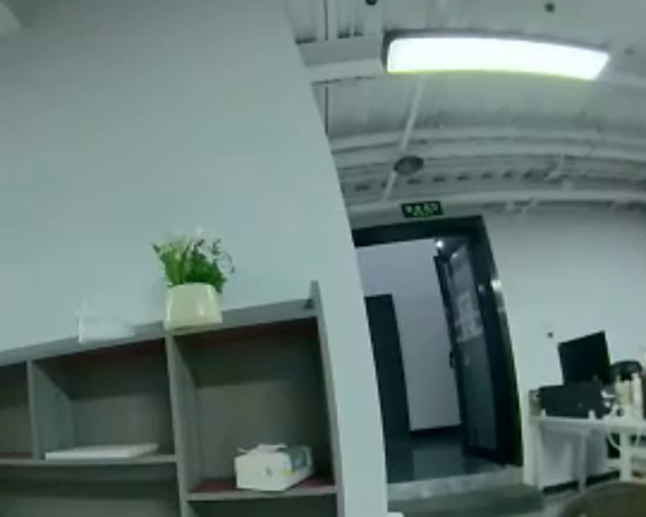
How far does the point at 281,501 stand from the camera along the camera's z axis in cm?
55.0

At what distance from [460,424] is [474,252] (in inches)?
66.79

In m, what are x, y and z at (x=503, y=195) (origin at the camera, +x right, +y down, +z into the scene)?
(1.600, -0.606, 3.417)

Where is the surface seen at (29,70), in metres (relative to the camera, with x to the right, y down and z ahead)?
(-0.887, -0.721, 0.969)

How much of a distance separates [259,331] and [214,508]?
1.135 ft

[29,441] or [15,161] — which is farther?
[15,161]

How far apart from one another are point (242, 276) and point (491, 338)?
3211 millimetres

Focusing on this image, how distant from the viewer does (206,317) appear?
0.57m

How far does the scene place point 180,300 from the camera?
0.57 meters

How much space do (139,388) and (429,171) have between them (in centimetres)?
314.8

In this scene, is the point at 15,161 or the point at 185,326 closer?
the point at 185,326

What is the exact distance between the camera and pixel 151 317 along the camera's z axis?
0.67 metres

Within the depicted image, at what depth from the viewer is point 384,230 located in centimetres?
368.3

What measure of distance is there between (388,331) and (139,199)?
3.41 meters

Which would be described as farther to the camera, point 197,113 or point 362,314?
point 197,113

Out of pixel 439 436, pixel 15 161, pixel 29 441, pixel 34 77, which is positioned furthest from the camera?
pixel 439 436

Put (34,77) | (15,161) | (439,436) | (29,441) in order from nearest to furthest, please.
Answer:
(29,441)
(15,161)
(34,77)
(439,436)

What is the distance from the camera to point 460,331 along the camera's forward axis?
3802mm

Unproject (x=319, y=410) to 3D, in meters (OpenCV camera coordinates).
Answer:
(0.004, 0.266, 0.621)

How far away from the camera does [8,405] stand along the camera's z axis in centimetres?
56.6

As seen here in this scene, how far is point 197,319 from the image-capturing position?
559 mm

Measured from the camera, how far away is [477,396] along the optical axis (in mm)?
3473

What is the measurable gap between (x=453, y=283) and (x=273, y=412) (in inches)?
142.20
